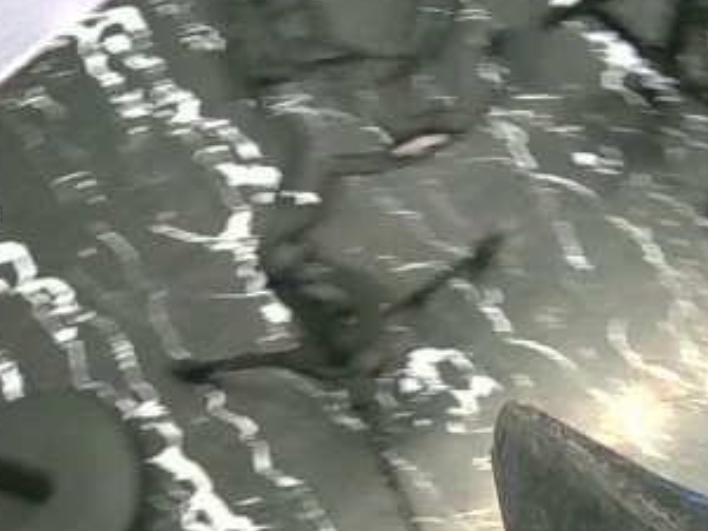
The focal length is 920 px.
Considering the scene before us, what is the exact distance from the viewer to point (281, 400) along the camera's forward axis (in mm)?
470

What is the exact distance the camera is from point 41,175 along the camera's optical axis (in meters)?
0.543

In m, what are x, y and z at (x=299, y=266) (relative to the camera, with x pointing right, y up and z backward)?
(-0.017, 0.000, -0.280)

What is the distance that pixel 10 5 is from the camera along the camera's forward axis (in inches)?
21.53

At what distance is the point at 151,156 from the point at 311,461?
0.205 m

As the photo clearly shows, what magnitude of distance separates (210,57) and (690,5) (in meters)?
0.267

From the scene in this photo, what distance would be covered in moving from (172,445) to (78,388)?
6.3cm

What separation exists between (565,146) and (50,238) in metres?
0.291

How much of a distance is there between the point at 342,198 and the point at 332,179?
13 millimetres

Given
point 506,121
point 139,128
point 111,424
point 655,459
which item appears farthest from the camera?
point 139,128

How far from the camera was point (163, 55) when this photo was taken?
22.06 inches

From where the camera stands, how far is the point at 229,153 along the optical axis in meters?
0.528

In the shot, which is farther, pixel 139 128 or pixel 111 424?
pixel 139 128

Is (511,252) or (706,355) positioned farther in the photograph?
(511,252)

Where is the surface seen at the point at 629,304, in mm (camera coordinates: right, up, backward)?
(131, -19, -462)

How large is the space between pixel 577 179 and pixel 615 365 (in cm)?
9.9

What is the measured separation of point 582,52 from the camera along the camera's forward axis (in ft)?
1.691

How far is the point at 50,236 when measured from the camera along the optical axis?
0.527 metres

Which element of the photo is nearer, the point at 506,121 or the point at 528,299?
the point at 528,299

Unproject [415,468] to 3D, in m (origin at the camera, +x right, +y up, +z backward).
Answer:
(0.029, -0.098, -0.448)

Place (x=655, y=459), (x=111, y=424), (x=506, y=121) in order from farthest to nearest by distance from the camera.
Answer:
(x=506, y=121), (x=111, y=424), (x=655, y=459)

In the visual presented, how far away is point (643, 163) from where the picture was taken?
1.598ft

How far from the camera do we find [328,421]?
0.462 meters
